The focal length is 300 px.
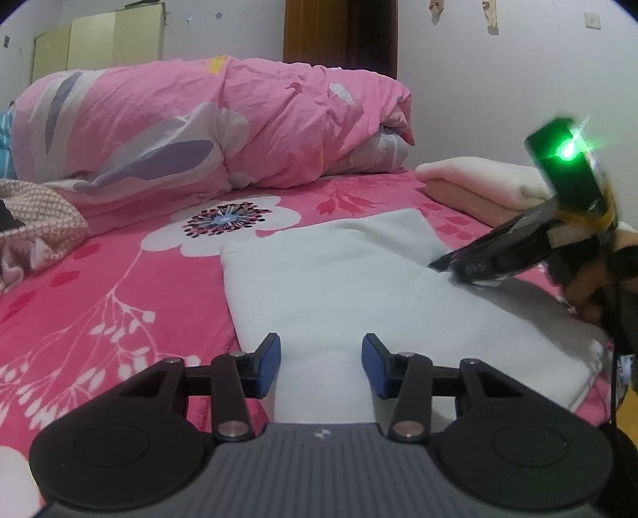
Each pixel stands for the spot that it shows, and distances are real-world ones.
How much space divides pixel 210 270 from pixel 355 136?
0.558m

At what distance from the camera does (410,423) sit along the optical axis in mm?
62

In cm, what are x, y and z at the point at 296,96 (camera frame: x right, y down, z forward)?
(-5.9, -36.8, 53.5)

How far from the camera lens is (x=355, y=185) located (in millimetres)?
650

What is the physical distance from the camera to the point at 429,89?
154.3 cm

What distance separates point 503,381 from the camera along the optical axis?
0.077m

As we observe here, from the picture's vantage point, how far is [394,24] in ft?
5.111

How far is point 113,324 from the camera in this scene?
0.678 ft

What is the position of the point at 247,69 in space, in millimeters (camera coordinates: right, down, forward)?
(-153, -406, 472)

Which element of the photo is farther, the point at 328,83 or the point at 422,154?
the point at 422,154

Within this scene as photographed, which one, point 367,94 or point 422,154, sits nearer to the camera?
point 367,94

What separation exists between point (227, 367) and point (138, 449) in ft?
0.150

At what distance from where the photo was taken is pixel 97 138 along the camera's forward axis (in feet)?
1.089

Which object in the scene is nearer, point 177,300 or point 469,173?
point 177,300

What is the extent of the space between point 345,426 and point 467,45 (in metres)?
1.910

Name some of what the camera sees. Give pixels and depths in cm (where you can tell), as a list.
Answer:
- rolled pink quilt (207, 120): 41.7 cm
- white garment (359, 287)
- bed (100, 287): 25.7 cm

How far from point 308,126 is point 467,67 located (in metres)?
1.406

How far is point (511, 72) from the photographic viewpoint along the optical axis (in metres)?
1.011
